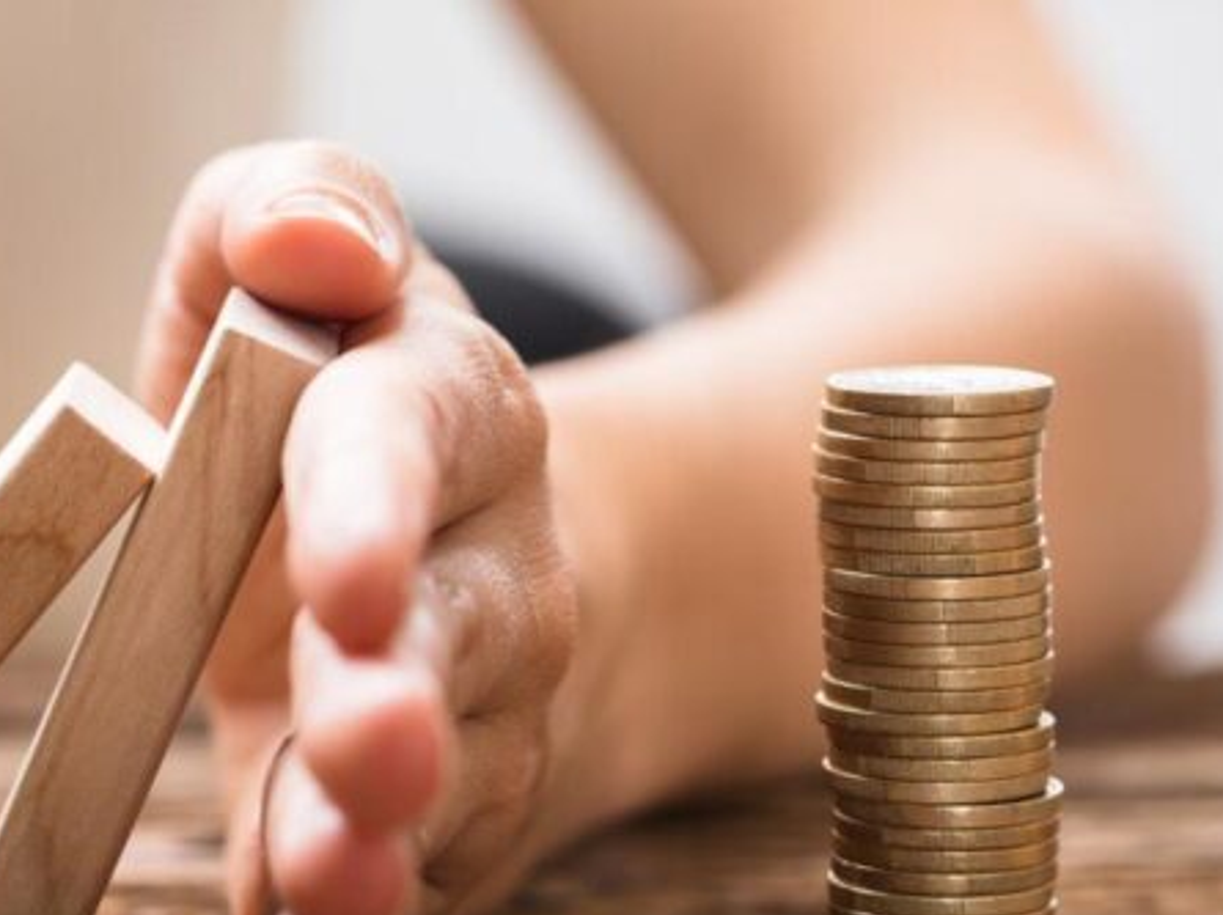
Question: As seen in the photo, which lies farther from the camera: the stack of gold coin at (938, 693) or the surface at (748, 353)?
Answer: the surface at (748, 353)

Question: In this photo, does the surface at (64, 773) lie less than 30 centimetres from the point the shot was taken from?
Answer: no

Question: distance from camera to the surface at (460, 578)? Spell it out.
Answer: forty centimetres

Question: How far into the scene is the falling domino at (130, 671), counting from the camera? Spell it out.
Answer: forty centimetres

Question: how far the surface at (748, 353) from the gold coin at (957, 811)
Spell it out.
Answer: seventeen centimetres

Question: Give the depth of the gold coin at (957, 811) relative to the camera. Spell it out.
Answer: forty-one centimetres

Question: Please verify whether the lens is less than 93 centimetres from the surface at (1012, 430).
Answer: yes

